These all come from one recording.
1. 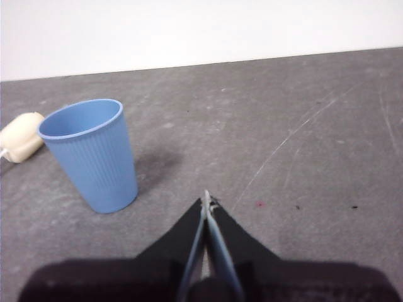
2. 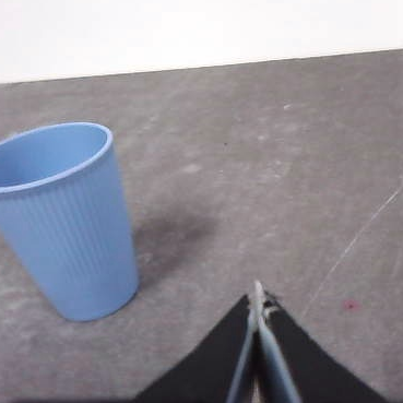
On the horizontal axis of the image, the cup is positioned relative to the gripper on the left.
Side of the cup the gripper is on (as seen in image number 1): right
